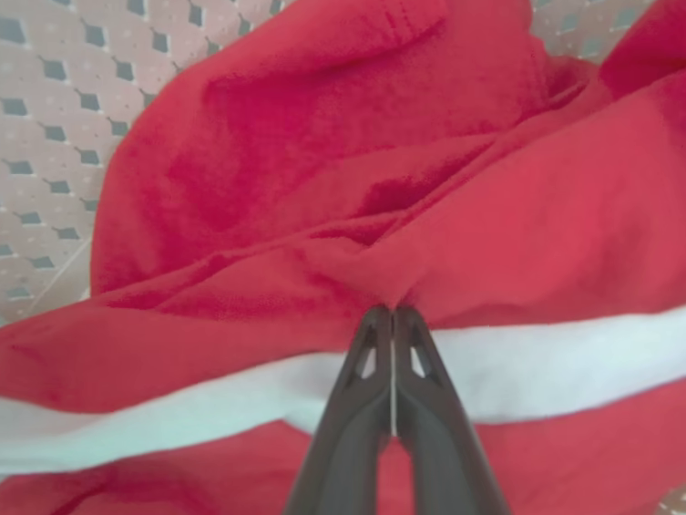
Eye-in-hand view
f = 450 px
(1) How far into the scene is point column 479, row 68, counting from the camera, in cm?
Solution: Approximately 12.9 centimeters.
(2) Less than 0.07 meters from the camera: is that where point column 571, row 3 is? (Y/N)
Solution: N
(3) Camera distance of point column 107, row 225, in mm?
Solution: I'd estimate 142 millimeters.
